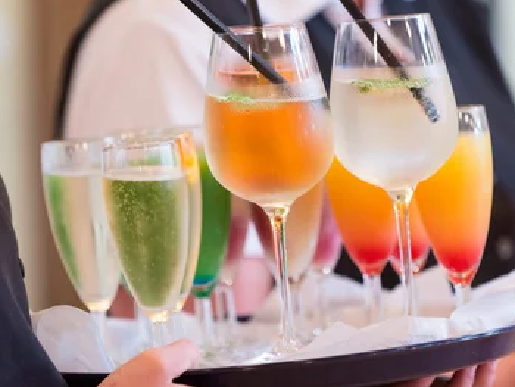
What's the straight distance from the tall stemmed glass seen at (x=270, y=133) over to the spot at (x=345, y=355)? Answer in cm. Reply in plain English. The distance of the tall stemmed glass seen at (x=270, y=133) from the spot at (x=345, y=355) is about 15 centimetres.
Estimate the distance that separates the dark round serving tray seen at (x=350, y=367) and the orange juice drink seen at (x=459, y=206). Answer in cm. Reply in plain English. The direct distance between the dark round serving tray seen at (x=350, y=367) and the orange juice drink seen at (x=459, y=206) works out to 20 centimetres.
How much distance separates the camera from the tall stemmed glass seen at (x=270, y=133)? Answer in cm. Reply in plain English. The tall stemmed glass seen at (x=270, y=133) lies at roughly 125 centimetres from the camera.
Please tell me the depth of the orange juice drink seen at (x=459, y=206) as seen from the camera. Answer in cm. Reply in plain English. In camera coordinates, the orange juice drink seen at (x=459, y=206) has a depth of 136 centimetres.
Estimate the camera's range to the champagne glass with bubbles seen at (x=392, y=111). Answer in cm. Reply in plain English. From where the picture was taken, the champagne glass with bubbles seen at (x=392, y=111) is about 125 centimetres away.
How far is the dark round serving tray seen at (x=350, y=367) from where the picture was taken? Answer in cm. Reply in plain English. Seen from the camera, the dark round serving tray seen at (x=350, y=367) lies at a depth of 121 centimetres.
How far does the green sparkling drink seen at (x=150, y=231) lie from the point of view of this shot? Answer in cm. Reply in plain English. The camera sees the green sparkling drink seen at (x=150, y=231) at a depth of 128 centimetres.
